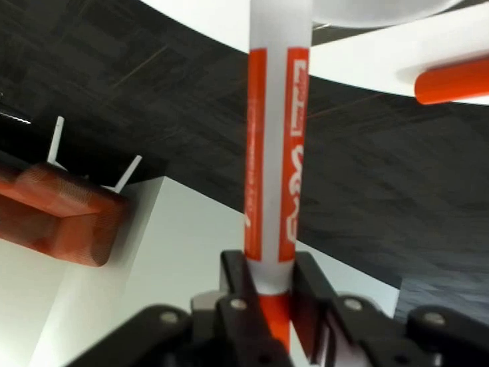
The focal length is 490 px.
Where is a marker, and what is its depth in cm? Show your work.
Location: (272, 155)
Opposite edges: (247, 167), (302, 169)
Size in the image = sqrt((302 - 247)^2 + (169 - 167)^2) = 55 px
True size: about 1.7 cm
Distance from the camera = focal length * true size / size in the image = 490 * 1.7 / 55 = 15.1 cm
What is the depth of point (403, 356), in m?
0.099
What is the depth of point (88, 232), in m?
4.034
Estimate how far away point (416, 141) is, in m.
2.114
